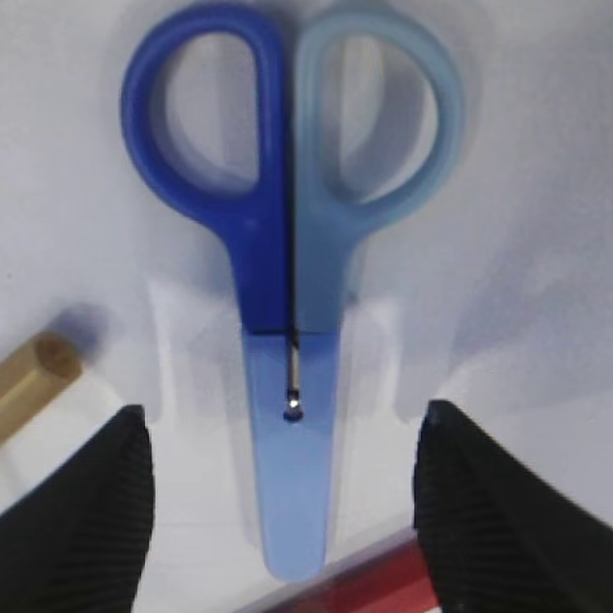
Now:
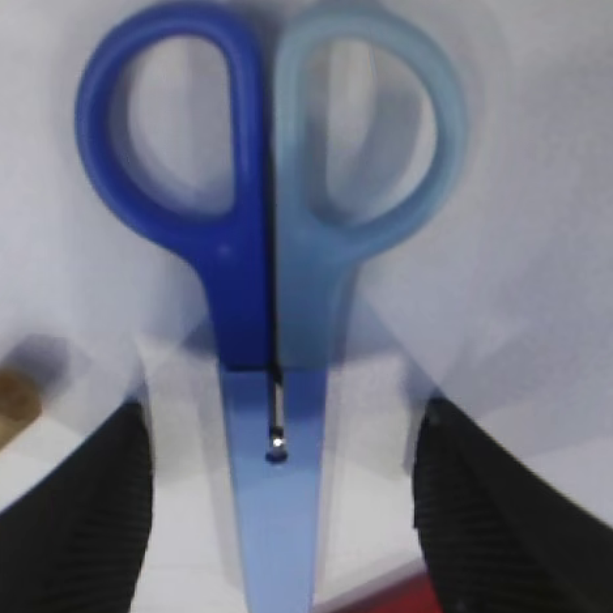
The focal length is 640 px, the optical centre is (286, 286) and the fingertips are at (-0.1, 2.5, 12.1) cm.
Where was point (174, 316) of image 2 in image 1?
[202, 285]
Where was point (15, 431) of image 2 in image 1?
[58, 390]
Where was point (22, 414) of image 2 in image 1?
[66, 373]
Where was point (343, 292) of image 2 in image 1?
[354, 263]
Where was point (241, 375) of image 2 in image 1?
[261, 339]
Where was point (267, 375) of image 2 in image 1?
[285, 339]
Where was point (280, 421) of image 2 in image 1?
[296, 382]
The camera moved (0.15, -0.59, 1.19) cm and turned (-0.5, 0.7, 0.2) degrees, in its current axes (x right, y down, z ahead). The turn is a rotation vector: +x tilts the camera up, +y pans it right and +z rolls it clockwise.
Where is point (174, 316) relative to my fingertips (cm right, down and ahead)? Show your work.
Match in image 1: (202, 285)
Lens distortion: small
Without the rotation = (202, 285) rotated by (0.5, -0.7, -0.2) degrees = (194, 280)
Disparity in y = 280 - 316 = -36 px
Pixels from centre = 280 - 286 = -6 px
Depth = (focal length * move down - pixels from centre * move ahead) / disparity = (640 * (-0.59) - (-6) * 1.19) / (-36) = (-377.6 - (-7.14)) / (-36) = -370.46 / (-36) = 10.3 cm
Right of the camera = (x - centre x) * depth / focal length = (174 - 286) * 10.3 / 640 = -1.8 cm
Down from the camera = (y - centre y) * depth / focal length = (316 - 286) * 10.3 / 640 = 0.5 cm
From the fingertips = (right, down, depth) - fingertips = (-1.8, 0.5, 10.3) - (-0.1, 2.5, 12.1) = (-1.7, -2.0, -1.8) cm
Between the fingers? no
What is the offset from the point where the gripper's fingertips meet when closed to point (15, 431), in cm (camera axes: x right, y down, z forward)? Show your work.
Match in image 1: (58, 390)
Lens distortion: small
Without the rotation = (58, 390) rotated by (0.5, -0.7, -0.2) degrees = (50, 386)
Disparity in y = 386 - 431 = -45 px
Pixels from centre = 386 - 286 = 100 px
Depth = (focal length * move down - pixels from centre * move ahead) / disparity = (640 * (-0.59) - 100 * 1.19) / (-45) = (-377.6 - 119) / (-45) = -496.6 / (-45) = 11.0 cm
Right of the camera = (x - centre x) * depth / focal length = (15 - 286) * 11.0 / 640 = -4.7 cm
Down from the camera = (y - centre y) * depth / focal length = (431 - 286) * 11.0 / 640 = 2.5 cm
From the fingertips = (right, down, depth) - fingertips = (-4.7, 2.5, 11.0) - (-0.1, 2.5, 12.1) = (-4.6, 0.0, -1.1) cm
Between the fingers? maybe
